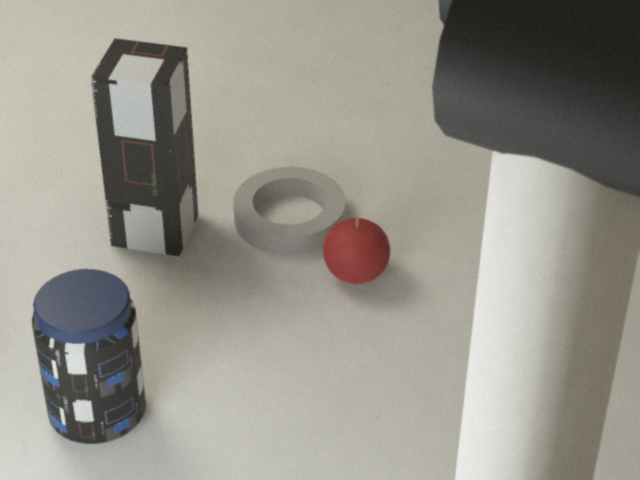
Q: How far off is the box near column 146, row 145 from whoever took this picture?
A. 0.44 m
B. 0.94 m
C. 0.65 m
D. 1.36 m
A: D.
Q: what is distance of the jar near column 89, row 356 to the camera
A. 2.37 m
B. 1.18 m
A: B.
Q: Could you check which is nearer to the camera, pixel column 613, row 110 or pixel column 606, row 420?
A. pixel column 606, row 420
B. pixel column 613, row 110
A: B.
